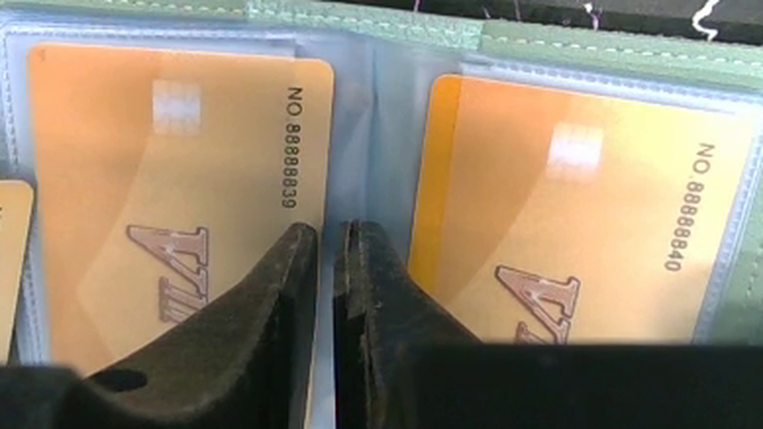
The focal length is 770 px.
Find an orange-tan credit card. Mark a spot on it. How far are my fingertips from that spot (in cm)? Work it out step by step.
Where the fingertips would meet: at (326, 235), depth ≈ 14.9 cm
Orange-tan credit card: at (573, 210), depth ≈ 14.2 cm
Forward = object depth - fingertip depth = 14.2 - 14.9 = -0.7 cm
Right of the fingertips ≈ 4.6 cm
Down from the fingertips ≈ -0.5 cm
Total distance = √(forward² + right² + down²) = √((-0.7)² + 4.6² + (-0.5)²) = 4.7 cm
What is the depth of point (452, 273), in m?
0.147
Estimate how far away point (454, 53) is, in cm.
13.8
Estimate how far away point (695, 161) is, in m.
0.139
